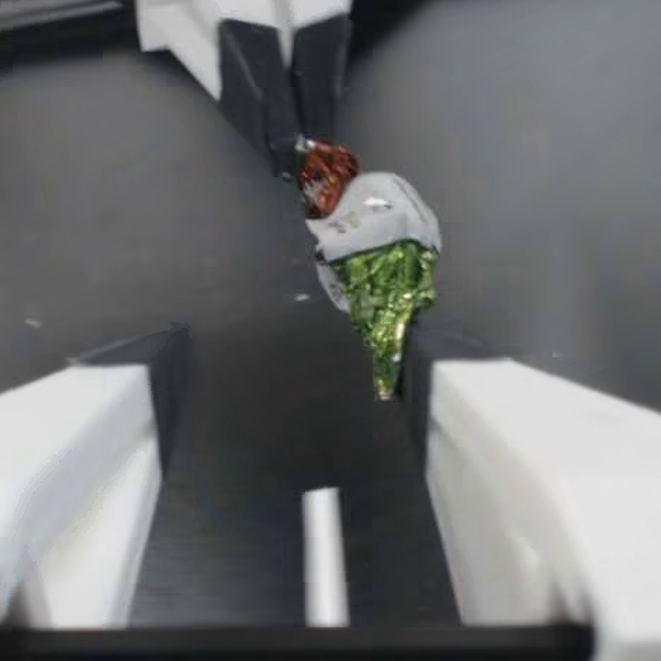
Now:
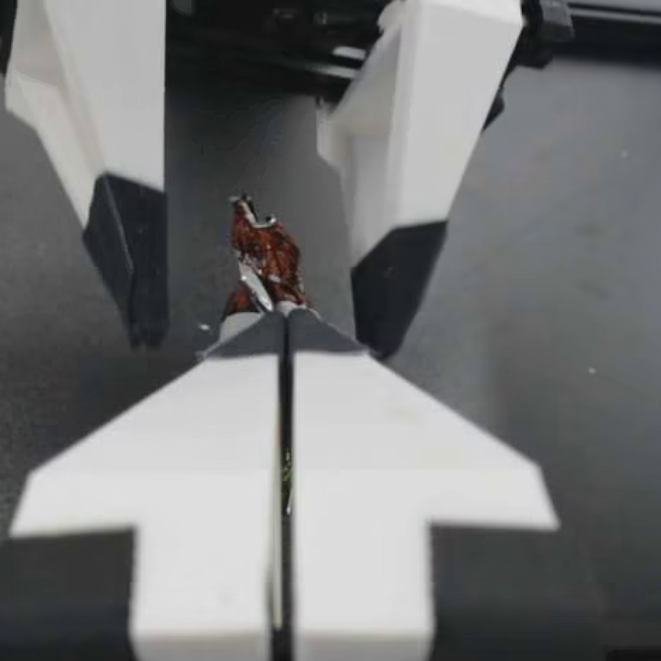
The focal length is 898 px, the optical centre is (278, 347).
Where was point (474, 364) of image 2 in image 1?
[563, 283]
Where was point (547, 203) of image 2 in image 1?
[615, 117]
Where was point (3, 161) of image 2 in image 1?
[94, 186]
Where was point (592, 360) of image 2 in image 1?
out of view
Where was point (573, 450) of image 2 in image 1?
out of view
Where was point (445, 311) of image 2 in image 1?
[526, 239]
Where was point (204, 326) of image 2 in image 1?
[297, 296]
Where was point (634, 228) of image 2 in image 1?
out of view
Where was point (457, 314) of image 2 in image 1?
[539, 239]
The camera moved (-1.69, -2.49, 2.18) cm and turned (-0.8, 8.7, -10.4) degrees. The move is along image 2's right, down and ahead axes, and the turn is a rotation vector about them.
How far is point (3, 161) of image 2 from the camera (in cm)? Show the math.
Match in image 1: (94, 186)
Lens distortion: small
Corrected for the turn = (94, 186) rotated by (0.8, -8.7, 10.4) degrees = (-18, 121)
Parallax in y = 121 − 161 = -40 px
Pixels from centre = 121 − 347 = -226 px
Depth = (focal length × move down − pixels from centre × move ahead) ÷ parallax = (898 × (-2.49) − (-226) × 2.18) ÷ (-40) = (-2236.02 − (-492.68)) ÷ (-40) = -1743.34 ÷ (-40) = 43.6 cm
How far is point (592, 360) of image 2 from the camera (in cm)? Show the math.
Match in image 1: out of view, so can't triangulate
Estimated depth ≈ 41.5 cm
